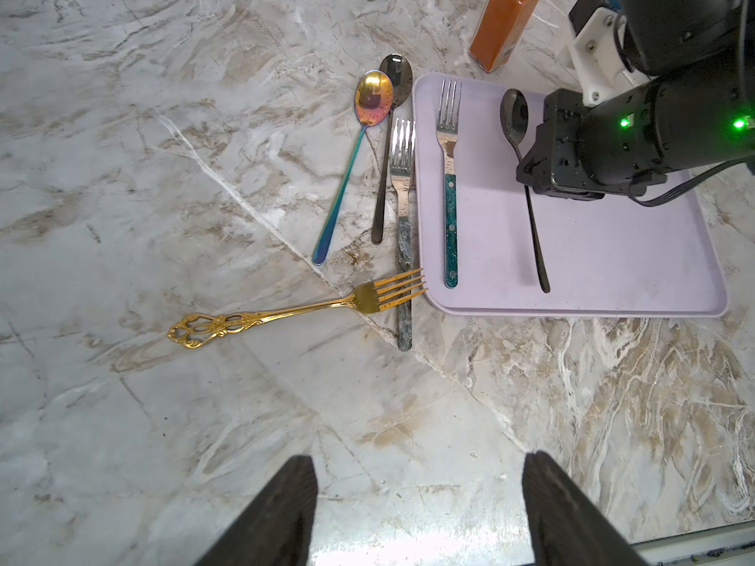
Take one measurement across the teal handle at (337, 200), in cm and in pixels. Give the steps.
Actual size ≈ 14.6 cm
Edges: (316, 265), (363, 126)
Apparent size = √((363 − 316)² + (265 − 126)²) = 147 px
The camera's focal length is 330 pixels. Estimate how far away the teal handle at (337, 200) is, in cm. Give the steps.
Depth = focal length × actual size / apparent size = 330 × 14.6 / 147 = 32.8 cm
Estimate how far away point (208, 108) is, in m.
0.311
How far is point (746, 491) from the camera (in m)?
0.337
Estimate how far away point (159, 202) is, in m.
0.277
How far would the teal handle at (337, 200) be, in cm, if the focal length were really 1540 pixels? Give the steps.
Depth = focal length × actual size / apparent size = 1540 × 14.6 / 147 = 153.0 cm
